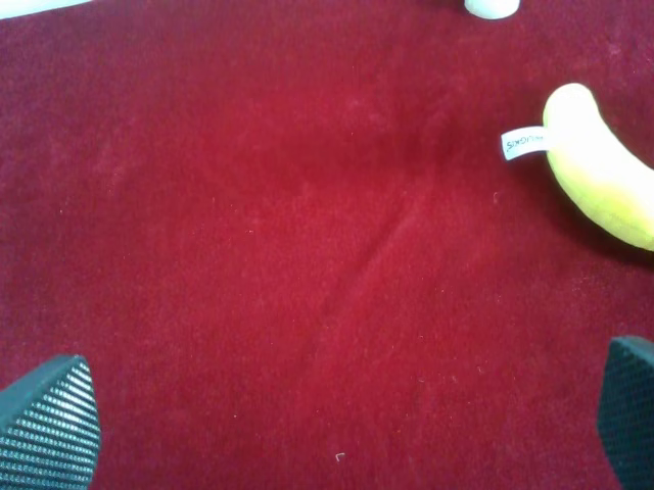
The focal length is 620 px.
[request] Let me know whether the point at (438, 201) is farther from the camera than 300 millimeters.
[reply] Yes
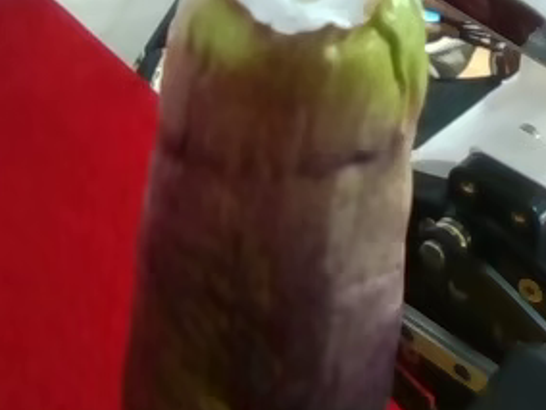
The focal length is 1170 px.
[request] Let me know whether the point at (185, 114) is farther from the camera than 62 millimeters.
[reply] Yes
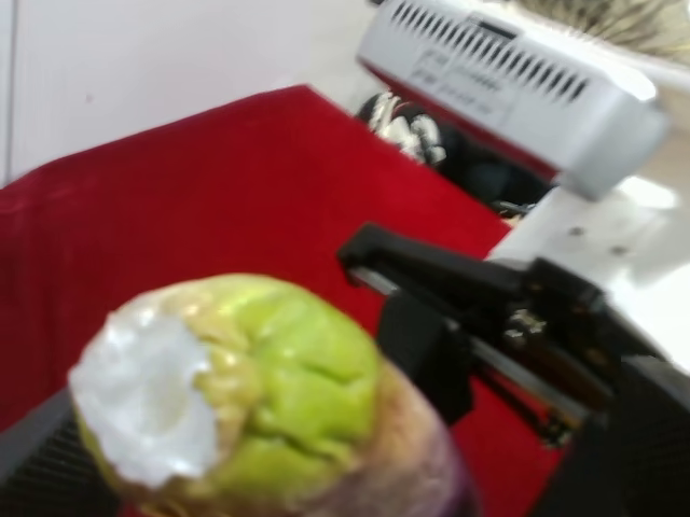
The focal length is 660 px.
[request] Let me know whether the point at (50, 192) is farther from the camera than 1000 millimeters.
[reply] No
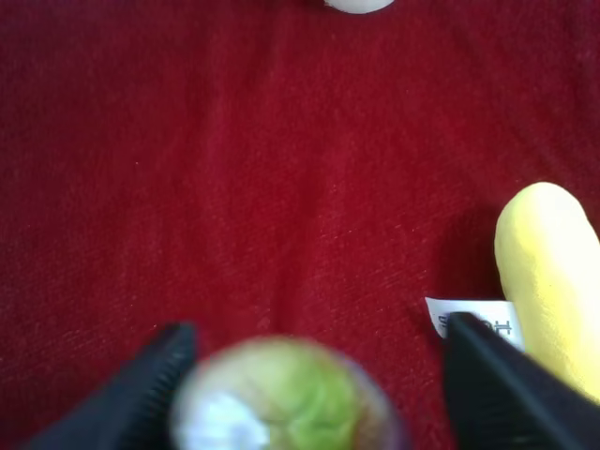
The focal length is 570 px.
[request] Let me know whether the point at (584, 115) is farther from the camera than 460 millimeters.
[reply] No
